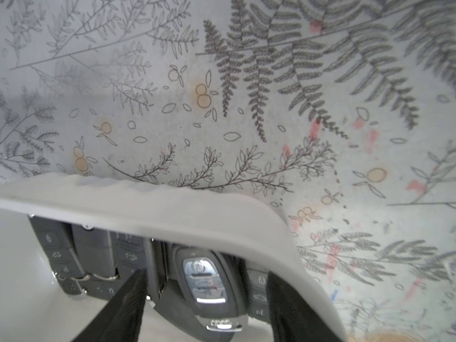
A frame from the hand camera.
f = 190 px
To face the car key near [207, 284] head-on, the hand should translate 0 mm to the left and 28 mm down.
The range from the camera to the car key near [207, 284] is 123 mm.
